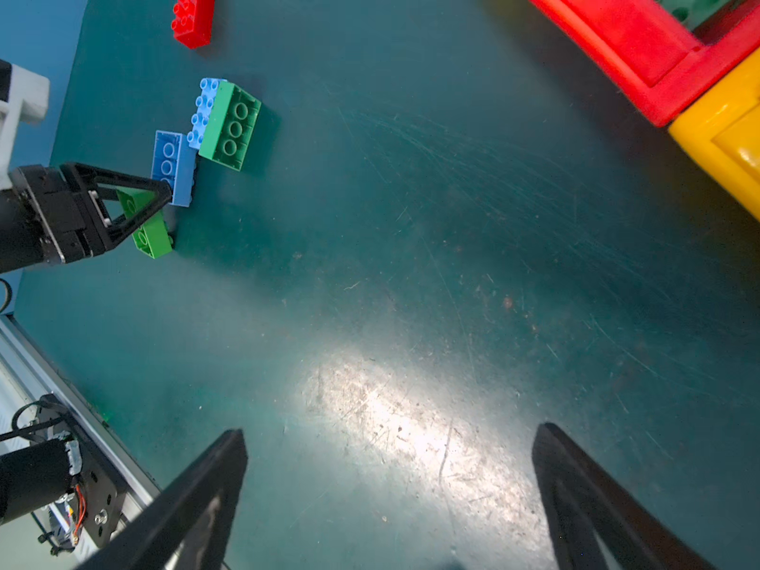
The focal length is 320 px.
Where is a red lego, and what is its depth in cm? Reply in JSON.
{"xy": [200, 20], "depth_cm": 32.4}
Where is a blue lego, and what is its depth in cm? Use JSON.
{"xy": [174, 157], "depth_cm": 31.7}
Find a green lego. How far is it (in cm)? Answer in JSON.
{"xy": [234, 113], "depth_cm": 28.2}
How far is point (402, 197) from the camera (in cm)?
23.2
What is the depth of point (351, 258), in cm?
24.7
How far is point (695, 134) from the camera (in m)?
0.14
